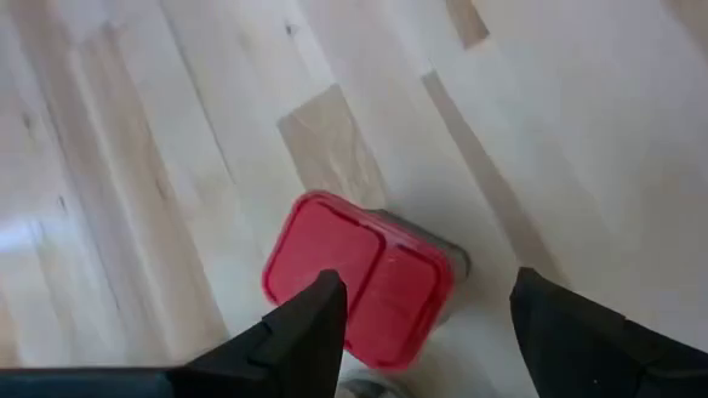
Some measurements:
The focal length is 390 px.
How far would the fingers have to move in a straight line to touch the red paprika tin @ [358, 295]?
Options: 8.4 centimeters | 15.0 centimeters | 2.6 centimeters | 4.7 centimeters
4.7 centimeters
